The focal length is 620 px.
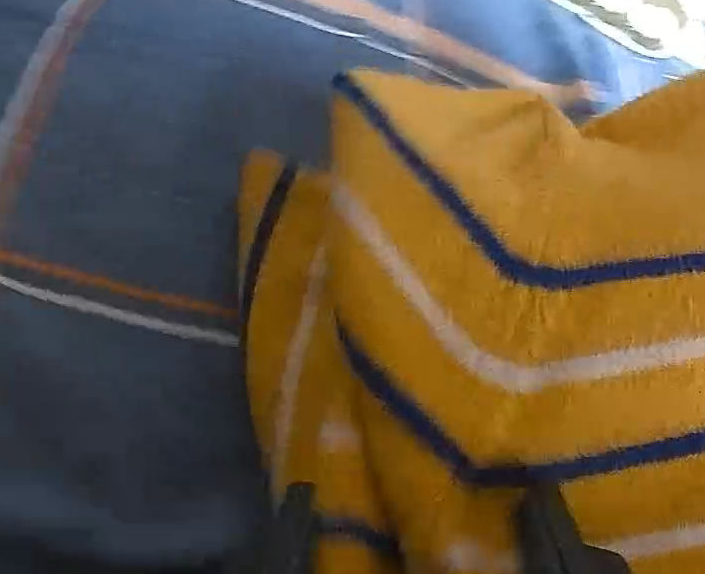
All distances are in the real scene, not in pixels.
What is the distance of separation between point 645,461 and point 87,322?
0.155m

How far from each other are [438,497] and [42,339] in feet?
0.393

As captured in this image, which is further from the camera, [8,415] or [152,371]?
[152,371]

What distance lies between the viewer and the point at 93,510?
0.454ft

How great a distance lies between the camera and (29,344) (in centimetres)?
15.8

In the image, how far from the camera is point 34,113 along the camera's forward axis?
20.4 cm

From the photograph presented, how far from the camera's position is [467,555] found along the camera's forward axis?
10.5 centimetres

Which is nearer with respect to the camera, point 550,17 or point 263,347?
point 263,347

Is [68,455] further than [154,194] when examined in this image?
No

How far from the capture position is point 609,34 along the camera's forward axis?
0.511 m

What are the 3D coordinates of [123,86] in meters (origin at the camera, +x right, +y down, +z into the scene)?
(-0.095, -0.082, 0.231)

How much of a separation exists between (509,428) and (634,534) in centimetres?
3.4

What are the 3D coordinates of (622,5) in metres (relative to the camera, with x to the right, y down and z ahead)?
(0.241, -0.269, 0.492)

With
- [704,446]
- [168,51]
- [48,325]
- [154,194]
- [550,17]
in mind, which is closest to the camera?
[704,446]

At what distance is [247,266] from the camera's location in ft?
0.601

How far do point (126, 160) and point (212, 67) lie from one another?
2.85 inches

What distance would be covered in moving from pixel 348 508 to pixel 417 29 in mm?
322

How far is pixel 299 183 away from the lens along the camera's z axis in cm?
19.4

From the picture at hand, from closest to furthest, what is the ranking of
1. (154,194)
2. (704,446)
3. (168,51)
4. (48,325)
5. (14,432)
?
(704,446)
(14,432)
(48,325)
(154,194)
(168,51)

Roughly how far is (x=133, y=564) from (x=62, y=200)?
0.394 feet

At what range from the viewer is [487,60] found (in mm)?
383

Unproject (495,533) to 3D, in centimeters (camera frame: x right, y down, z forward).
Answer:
(2.6, 4.6, 10.7)

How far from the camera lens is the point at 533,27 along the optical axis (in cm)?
44.1
